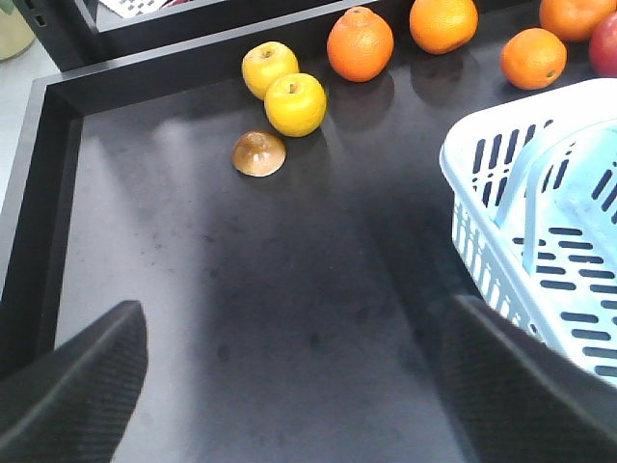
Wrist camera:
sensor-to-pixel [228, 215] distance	586mm.
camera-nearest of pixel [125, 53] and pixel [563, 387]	Pixel [563, 387].
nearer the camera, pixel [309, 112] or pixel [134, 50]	Pixel [309, 112].
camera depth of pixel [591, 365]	427mm.
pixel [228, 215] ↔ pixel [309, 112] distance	167mm.
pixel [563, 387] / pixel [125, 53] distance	819mm.
